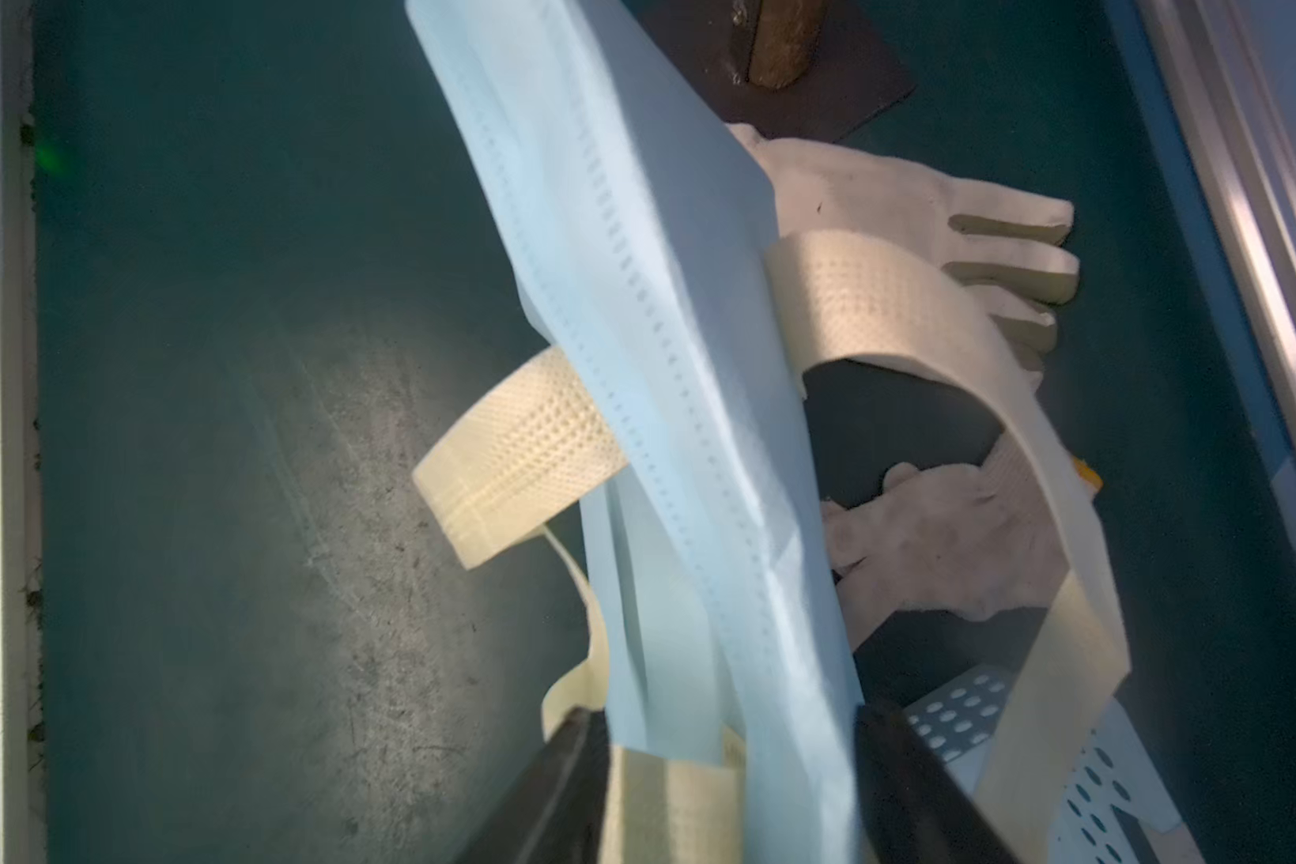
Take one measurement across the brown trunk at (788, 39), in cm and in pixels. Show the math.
Real size ≈ 3.7 cm
Endpoints: (756, 33), (814, 44)
Size in the image = sqrt((814 - 756)^2 + (44 - 33)^2) = 59 px
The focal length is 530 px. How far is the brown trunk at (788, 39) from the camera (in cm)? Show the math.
Depth = focal length * real size / size in the image = 530 * 3.7 / 59 = 33.2 cm
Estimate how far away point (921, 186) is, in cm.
35.0
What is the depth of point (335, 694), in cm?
28.9
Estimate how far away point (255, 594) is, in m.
0.294
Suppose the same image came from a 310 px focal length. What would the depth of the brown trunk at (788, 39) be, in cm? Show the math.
Depth = focal length * real size / size in the image = 310 * 3.7 / 59 = 19.4 cm
